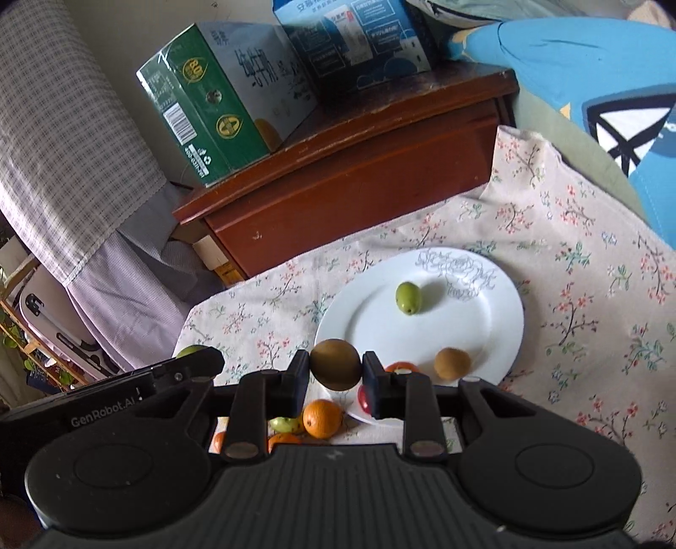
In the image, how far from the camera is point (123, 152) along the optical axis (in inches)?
20.72

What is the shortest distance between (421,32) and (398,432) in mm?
567

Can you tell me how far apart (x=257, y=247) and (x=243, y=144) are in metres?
0.161

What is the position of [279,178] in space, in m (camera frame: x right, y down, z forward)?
(-0.069, -0.134, 0.382)

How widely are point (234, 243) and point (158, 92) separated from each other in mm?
250

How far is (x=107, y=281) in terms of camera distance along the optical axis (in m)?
0.544

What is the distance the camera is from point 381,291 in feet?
1.129

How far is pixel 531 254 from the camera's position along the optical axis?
0.279 meters

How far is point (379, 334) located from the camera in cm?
30.6

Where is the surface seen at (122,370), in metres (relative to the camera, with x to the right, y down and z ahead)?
(-0.616, 0.254, 0.744)

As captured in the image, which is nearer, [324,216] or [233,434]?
[233,434]

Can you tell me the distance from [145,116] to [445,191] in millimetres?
762

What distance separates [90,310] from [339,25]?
2.563 ft

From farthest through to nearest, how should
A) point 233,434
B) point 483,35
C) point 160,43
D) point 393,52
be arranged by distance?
point 160,43
point 393,52
point 483,35
point 233,434

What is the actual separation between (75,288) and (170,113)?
489 millimetres

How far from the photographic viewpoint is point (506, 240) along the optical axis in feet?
1.040

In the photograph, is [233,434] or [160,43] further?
[160,43]

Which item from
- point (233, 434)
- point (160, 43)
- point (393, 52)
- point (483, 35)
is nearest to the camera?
point (233, 434)

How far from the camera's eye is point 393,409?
0.096 meters

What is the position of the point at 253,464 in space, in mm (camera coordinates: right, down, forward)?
(-16, 36, 53)

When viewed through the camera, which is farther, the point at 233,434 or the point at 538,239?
the point at 538,239

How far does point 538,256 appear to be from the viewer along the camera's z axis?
0.273 m

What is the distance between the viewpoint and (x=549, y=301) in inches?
9.52
